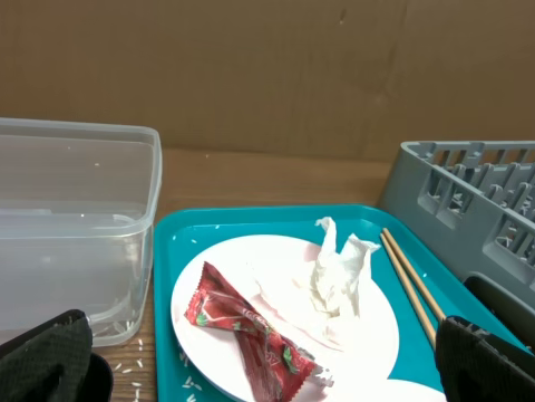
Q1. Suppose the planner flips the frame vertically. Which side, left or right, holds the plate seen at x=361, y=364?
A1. right

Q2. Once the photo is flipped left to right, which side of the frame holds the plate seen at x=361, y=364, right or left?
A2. left

